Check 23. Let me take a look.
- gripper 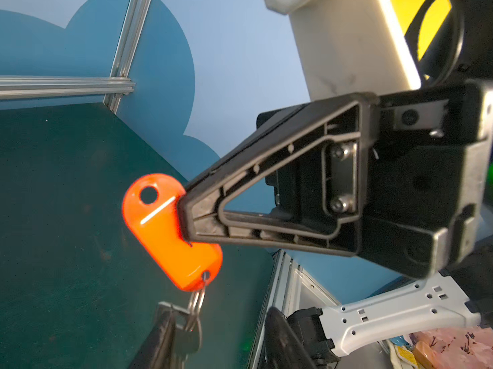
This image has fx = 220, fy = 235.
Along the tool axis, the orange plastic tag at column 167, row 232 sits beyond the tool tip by 0.006 m.
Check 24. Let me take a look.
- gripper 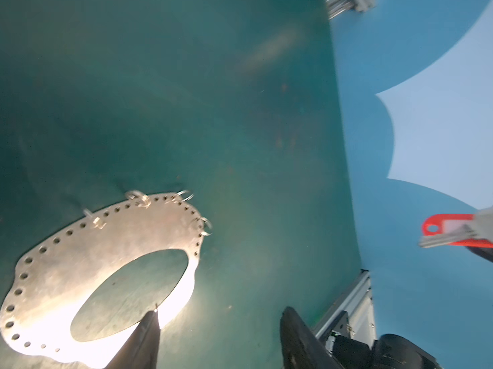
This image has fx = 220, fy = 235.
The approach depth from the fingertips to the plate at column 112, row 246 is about 0.090 m.
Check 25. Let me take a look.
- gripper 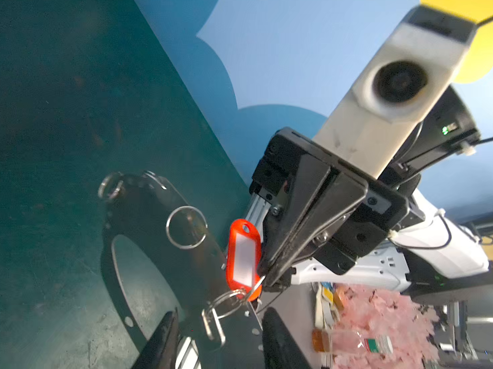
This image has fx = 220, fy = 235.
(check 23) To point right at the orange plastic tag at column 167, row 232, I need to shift 0.018 m left and 0.038 m up.
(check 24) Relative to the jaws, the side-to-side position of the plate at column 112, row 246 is 0.089 m left.
